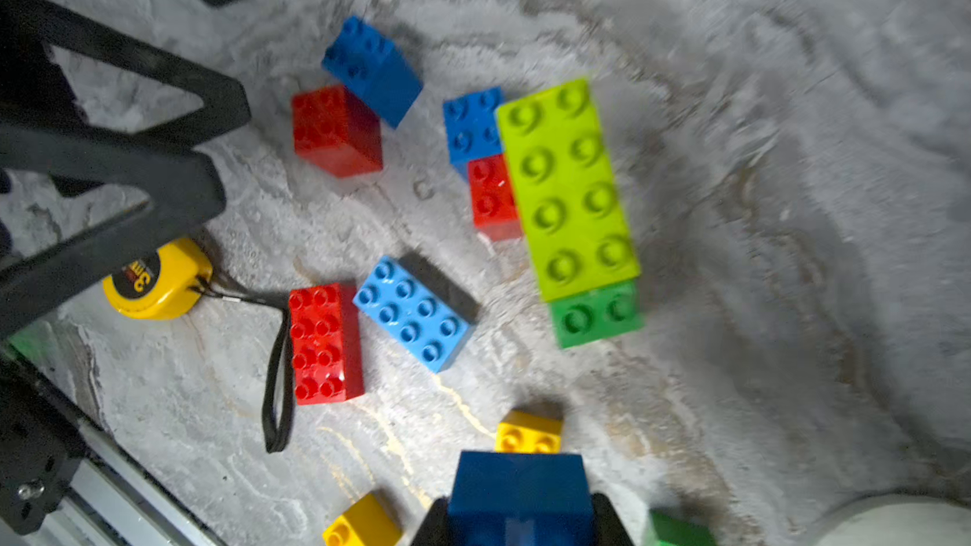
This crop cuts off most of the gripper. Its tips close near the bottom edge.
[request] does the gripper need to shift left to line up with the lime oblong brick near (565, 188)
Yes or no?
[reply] no
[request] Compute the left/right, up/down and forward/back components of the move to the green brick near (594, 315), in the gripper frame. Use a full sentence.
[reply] The gripper should go 1.0 inches to the right, 0.8 inches up and 2.3 inches forward.
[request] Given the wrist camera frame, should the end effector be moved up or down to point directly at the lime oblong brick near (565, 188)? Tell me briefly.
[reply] Move the hand up.
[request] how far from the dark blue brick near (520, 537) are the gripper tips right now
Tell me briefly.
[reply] Close to 0.5 inches.
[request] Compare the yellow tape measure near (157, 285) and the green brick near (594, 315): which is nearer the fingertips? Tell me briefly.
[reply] The green brick is nearest.
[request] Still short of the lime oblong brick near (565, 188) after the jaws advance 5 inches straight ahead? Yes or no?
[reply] no
